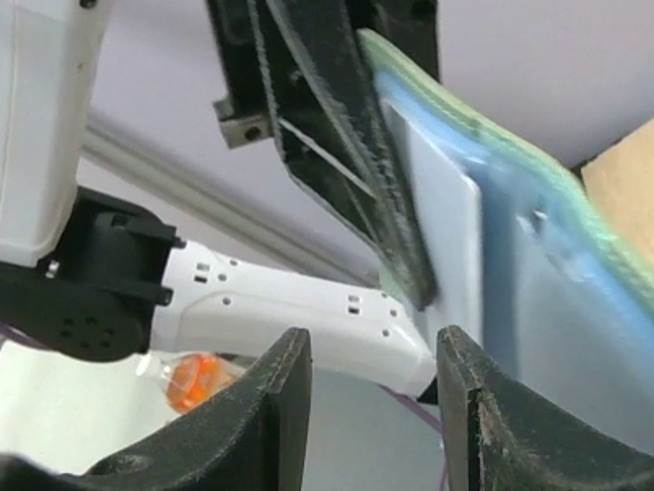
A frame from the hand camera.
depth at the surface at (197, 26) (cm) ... 61.1
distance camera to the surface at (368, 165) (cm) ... 17.9
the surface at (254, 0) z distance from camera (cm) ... 18.2
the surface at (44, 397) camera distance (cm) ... 260.2
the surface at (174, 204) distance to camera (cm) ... 74.4
